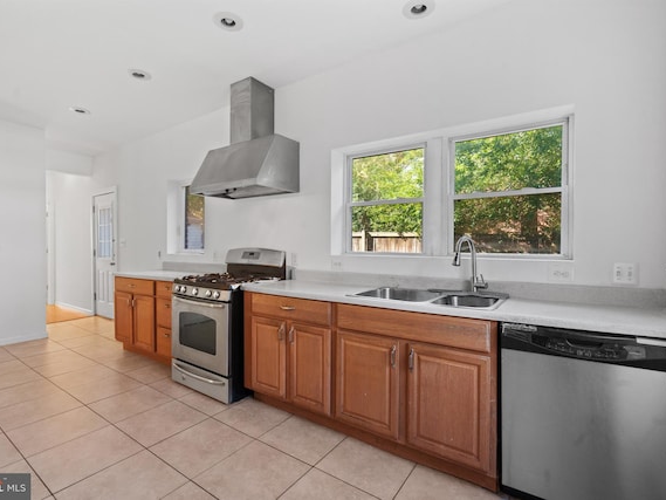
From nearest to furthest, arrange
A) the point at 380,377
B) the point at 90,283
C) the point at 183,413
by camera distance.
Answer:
the point at 380,377 → the point at 183,413 → the point at 90,283

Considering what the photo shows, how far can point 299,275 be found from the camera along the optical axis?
308 cm

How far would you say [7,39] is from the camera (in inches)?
96.3

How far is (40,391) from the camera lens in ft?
8.81

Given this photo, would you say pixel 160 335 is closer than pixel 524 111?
No

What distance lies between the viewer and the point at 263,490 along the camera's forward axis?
5.43ft

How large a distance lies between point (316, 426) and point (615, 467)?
1.53 meters

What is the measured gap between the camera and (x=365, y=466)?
1.86 meters

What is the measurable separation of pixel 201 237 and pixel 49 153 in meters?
3.17

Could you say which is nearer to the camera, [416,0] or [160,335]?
[416,0]

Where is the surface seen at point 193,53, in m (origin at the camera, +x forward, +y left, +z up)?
(2.66, 1.10, 1.54)

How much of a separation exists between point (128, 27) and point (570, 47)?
2827 millimetres

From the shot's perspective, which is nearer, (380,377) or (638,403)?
(638,403)

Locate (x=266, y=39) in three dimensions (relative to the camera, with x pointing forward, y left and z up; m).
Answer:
(2.51, 0.49, 1.55)

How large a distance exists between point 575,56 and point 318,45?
1670mm

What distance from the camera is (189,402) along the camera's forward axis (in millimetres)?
2563

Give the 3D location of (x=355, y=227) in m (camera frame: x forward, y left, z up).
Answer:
(3.00, -0.19, 0.19)

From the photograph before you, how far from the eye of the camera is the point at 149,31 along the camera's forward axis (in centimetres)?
238

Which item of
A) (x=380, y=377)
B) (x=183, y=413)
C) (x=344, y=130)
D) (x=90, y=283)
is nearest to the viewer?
(x=380, y=377)

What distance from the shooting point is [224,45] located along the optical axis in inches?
101

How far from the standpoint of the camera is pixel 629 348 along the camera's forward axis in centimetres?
136

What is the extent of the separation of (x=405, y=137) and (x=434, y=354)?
1607 millimetres

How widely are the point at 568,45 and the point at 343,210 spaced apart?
1813 mm
